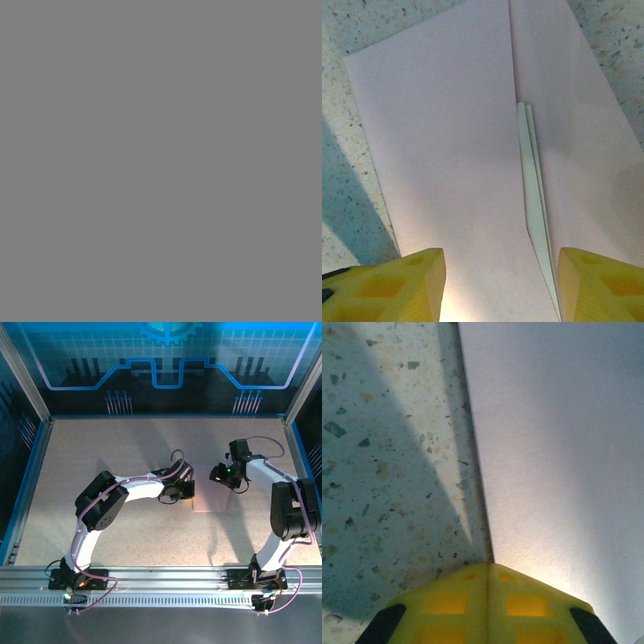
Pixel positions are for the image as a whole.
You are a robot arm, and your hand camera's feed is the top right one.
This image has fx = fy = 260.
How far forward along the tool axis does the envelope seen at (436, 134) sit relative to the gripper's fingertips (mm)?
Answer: 67 millimetres
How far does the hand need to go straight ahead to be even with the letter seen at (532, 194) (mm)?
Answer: 40 millimetres
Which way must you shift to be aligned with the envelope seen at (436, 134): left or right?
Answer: Left
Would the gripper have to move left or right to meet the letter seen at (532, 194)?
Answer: Right
